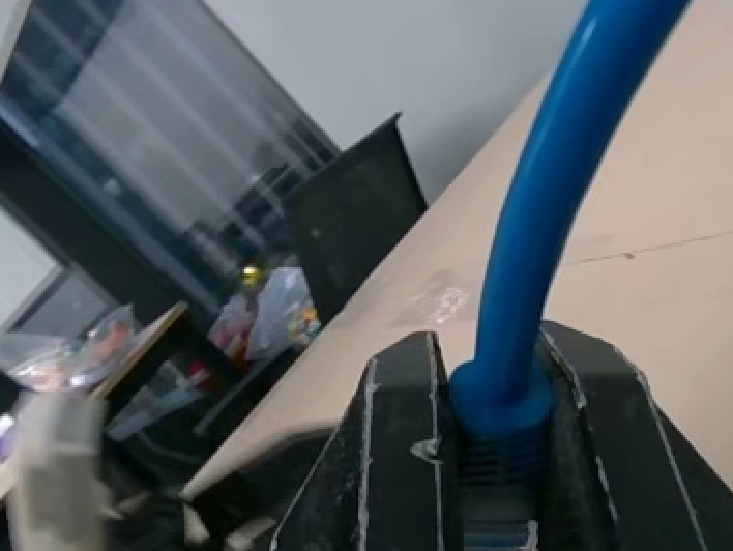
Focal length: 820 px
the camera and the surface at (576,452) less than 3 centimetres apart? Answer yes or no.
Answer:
No
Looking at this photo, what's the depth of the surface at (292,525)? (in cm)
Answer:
6.6
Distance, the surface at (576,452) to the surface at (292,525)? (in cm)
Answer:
2.5
